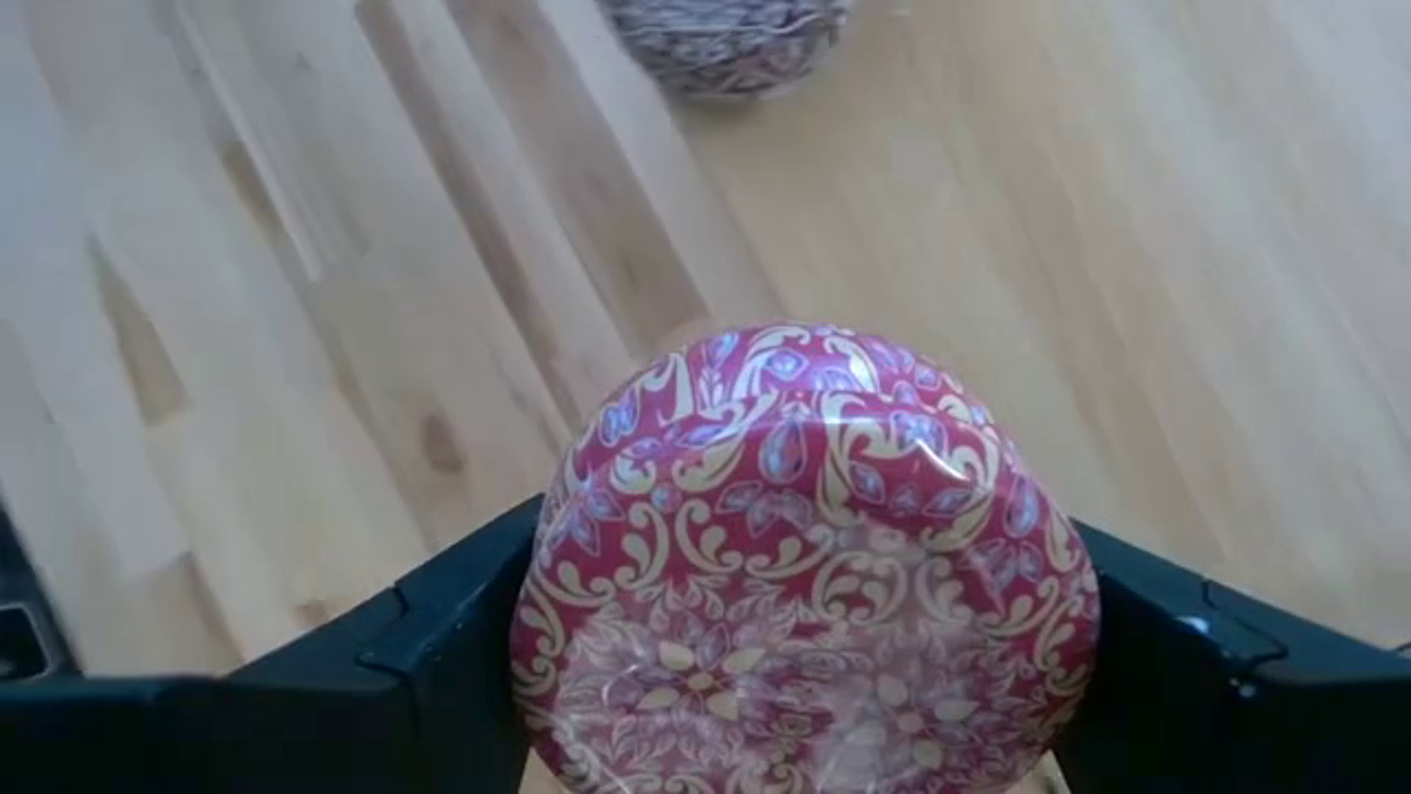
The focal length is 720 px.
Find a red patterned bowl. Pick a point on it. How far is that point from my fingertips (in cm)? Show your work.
Where the fingertips would meet: at (790, 521), depth ~ 10.9 cm
Red patterned bowl: at (805, 561), depth ~ 6.9 cm
Ahead = object depth - fingertip depth = 6.9 - 10.9 = -4.0 cm
Right of the fingertips ~ -0.2 cm
Down from the fingertips ~ -0.3 cm
Straight-line distance = sqrt(ahead**2 + right**2 + down**2) = sqrt((-4.0)**2 + (-0.2)**2 + (-0.3)**2) = 4.0 cm
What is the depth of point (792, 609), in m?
0.070
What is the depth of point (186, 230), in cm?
38.9
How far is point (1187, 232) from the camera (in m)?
0.167
